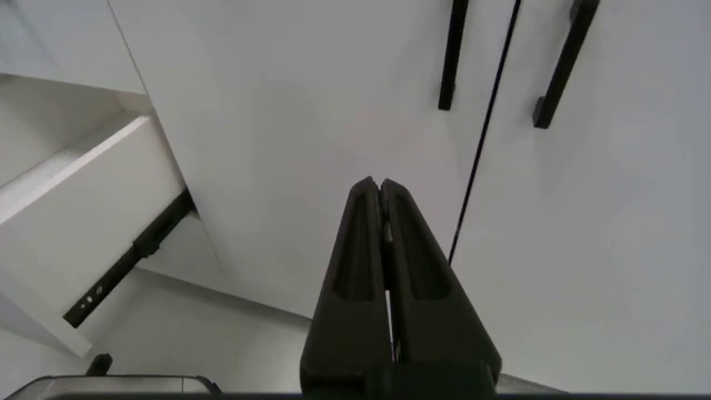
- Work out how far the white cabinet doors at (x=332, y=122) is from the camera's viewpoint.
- 38.1 cm from the camera.
